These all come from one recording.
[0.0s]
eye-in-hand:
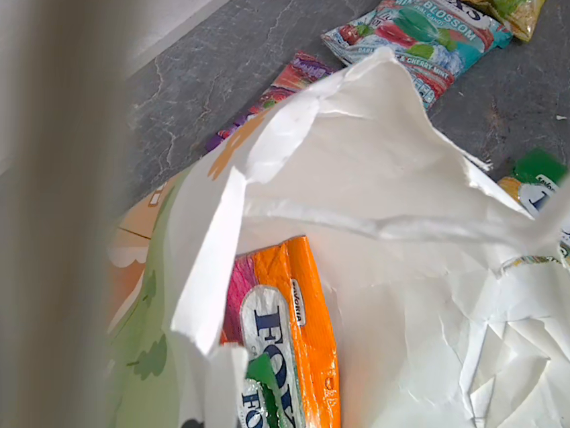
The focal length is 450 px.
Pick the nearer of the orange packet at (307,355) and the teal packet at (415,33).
The orange packet is nearer the lens.
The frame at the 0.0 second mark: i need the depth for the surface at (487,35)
Its depth is about 491 millimeters.
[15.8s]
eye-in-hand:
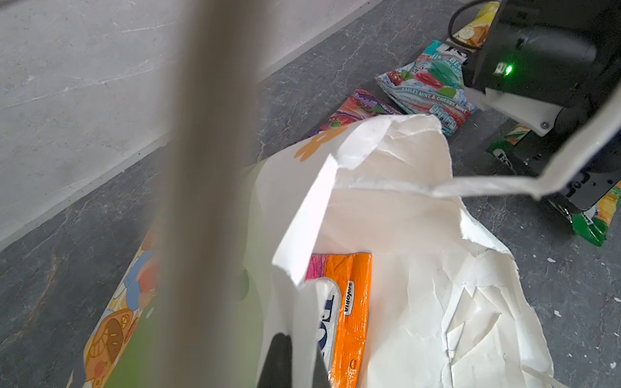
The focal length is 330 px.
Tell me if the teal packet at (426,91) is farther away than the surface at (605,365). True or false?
true
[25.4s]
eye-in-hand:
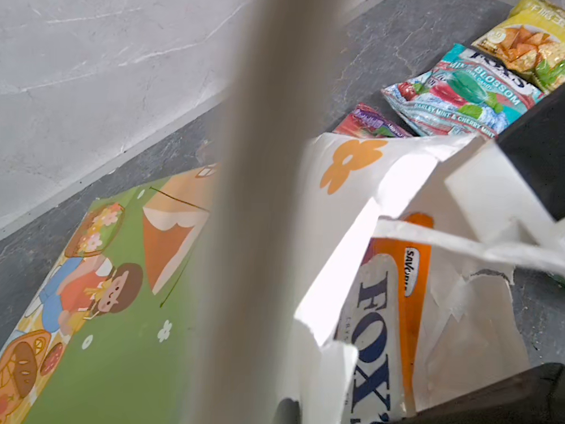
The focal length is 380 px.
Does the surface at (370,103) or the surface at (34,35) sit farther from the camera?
The farther one is the surface at (370,103).
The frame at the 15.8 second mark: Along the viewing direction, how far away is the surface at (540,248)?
Around 361 millimeters.
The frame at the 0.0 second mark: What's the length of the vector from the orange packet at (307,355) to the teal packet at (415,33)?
They're about 362 millimeters apart.
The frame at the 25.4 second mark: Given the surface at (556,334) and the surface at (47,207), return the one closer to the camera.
The surface at (556,334) is closest.
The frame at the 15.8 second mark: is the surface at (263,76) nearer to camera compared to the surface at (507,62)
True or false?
false
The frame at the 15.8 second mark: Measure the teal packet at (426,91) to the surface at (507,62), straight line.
~264 millimeters
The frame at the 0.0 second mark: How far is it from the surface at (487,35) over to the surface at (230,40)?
~270 millimeters
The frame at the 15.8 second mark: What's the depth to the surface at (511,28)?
Somewhere near 192 millimeters.
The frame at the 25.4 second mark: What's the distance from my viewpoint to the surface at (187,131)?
Roughly 470 millimeters from the viewpoint.
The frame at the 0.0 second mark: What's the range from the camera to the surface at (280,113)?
123 millimeters, roughly.
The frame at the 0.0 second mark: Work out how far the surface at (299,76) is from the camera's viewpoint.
460 millimeters, roughly.
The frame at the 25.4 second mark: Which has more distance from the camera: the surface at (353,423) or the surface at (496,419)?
Looks like the surface at (353,423).
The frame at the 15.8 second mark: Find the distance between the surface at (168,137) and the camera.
472 millimeters or so.
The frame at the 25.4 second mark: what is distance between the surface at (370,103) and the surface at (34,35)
Roughly 352 millimeters.
